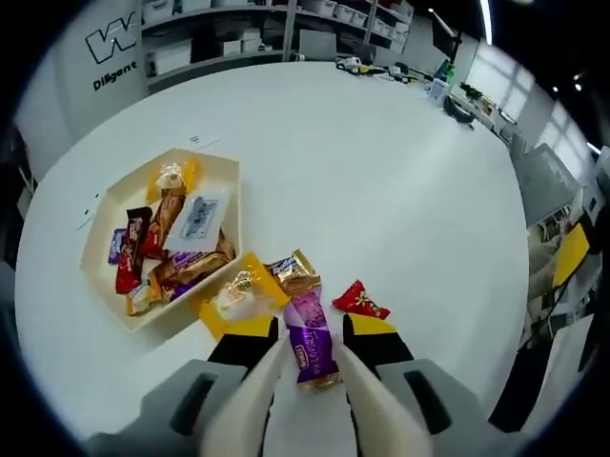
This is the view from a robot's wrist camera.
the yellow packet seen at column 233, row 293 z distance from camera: 5.3 in
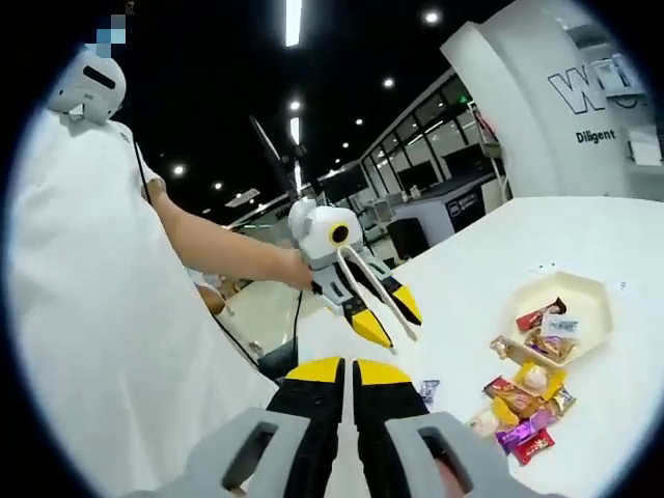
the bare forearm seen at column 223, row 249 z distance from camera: 12.4 in
